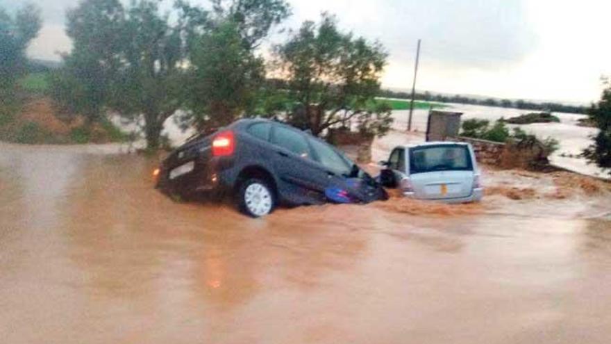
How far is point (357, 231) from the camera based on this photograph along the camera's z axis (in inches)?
408

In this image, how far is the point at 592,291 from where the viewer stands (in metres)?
7.52

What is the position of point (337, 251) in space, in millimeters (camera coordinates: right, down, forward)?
(327, 819, 8953)

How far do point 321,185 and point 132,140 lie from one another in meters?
10.3

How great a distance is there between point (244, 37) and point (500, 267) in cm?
1539

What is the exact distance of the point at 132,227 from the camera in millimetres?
9898

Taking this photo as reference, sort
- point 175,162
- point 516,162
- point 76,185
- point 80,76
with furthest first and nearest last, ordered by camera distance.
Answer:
point 516,162 > point 80,76 > point 76,185 > point 175,162

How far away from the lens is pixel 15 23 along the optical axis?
2525 centimetres

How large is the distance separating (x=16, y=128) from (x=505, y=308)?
67.8ft

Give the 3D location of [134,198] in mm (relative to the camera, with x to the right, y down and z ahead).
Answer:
(-2355, 363, 11906)

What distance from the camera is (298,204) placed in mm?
11227

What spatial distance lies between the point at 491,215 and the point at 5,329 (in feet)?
28.3

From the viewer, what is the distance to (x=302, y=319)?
6164mm

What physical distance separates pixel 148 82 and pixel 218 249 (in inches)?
471

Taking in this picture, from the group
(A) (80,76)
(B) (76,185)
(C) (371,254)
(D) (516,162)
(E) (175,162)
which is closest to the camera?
(C) (371,254)

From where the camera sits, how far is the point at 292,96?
22.3 m

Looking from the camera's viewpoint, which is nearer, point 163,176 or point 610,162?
point 163,176

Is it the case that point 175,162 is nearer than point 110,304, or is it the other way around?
point 110,304

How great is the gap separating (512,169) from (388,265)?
56.5 feet

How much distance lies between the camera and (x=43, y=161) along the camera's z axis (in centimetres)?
1764

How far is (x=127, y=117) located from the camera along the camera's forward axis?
68.1 feet

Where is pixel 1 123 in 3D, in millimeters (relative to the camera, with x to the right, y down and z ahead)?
(-9039, -1446, 25750)

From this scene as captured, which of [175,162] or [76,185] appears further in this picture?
[76,185]
